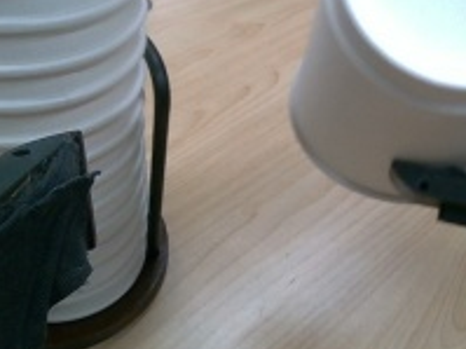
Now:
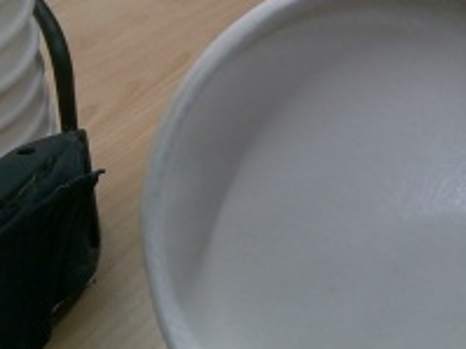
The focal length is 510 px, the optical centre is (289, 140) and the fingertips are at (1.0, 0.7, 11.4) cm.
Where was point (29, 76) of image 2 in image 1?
[135, 104]
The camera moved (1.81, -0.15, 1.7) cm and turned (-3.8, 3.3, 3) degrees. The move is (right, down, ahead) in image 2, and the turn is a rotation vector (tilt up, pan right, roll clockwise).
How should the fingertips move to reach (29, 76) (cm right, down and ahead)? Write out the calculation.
Match in image 1: (135, 104)
Lens distortion: small
Without the rotation = (135, 104) rotated by (3.8, -3.3, -3) degrees = (99, 78)
Shift in x = 99 - 29 = 70 px
Pixels from centre = 99 - 289 = -190 px
Depth = (focal length * move right - pixels from centre * move ahead) / shift = (510 * 1.81 - (-190) * 1.7) / 70 = (923.1 - (-323)) / 70 = 1246.1 / 70 = 17.8 cm
Right of the camera = (x - centre x) * depth / focal length = (29 - 289) * 17.8 / 510 = -9.1 cm
Down from the camera = (y - centre y) * depth / focal length = (76 - 140) * 17.8 / 510 = -2.2 cm
Offset = (right, down, depth) - fingertips = (-9.1, -2.2, 17.8) - (1.0, 0.7, 11.4) = (-10.1, -2.9, 6.4) cm
Would closing now pinch that exact spot? no
